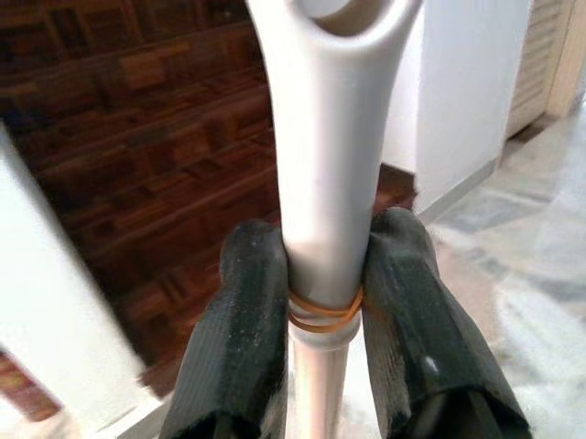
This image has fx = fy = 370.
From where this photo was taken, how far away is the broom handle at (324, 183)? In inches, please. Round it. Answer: 3 in
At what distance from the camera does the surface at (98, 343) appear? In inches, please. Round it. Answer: 26 in
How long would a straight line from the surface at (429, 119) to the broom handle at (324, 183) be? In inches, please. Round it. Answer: 42 in
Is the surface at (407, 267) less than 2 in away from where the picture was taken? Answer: nope
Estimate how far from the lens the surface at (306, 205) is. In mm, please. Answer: 74 mm
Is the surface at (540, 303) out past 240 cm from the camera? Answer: nope
